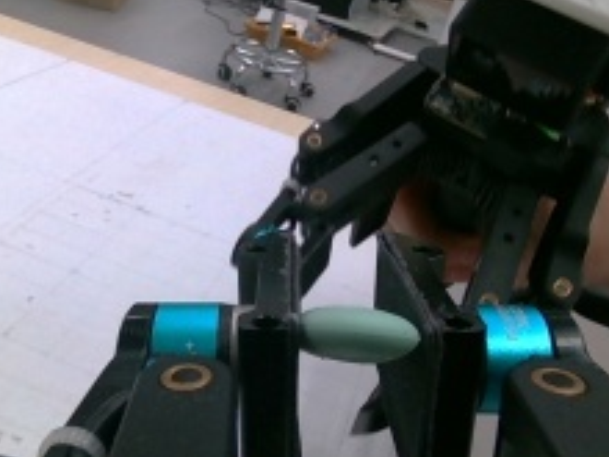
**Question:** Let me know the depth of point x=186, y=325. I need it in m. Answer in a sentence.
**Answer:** The range from the camera to point x=186, y=325 is 0.082 metres.

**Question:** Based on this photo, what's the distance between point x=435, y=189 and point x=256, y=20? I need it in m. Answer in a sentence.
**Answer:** Point x=256, y=20 lies at a distance from point x=435, y=189 of about 2.750 metres.

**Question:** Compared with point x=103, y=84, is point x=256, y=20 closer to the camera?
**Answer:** no

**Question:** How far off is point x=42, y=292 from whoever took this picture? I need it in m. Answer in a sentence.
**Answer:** Measured from the camera, point x=42, y=292 is 0.307 metres away.

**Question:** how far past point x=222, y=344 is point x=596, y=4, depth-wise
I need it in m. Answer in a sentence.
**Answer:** The depth of point x=596, y=4 exceeds that of point x=222, y=344 by 0.067 metres.

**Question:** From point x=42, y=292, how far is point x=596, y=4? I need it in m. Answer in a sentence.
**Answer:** The distance of point x=42, y=292 from point x=596, y=4 is about 0.274 metres.

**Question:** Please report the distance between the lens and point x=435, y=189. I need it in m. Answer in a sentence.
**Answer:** In camera coordinates, point x=435, y=189 has a depth of 0.218 metres.

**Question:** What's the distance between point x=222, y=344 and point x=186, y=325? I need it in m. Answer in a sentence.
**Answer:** Point x=222, y=344 and point x=186, y=325 are 0.006 metres apart.

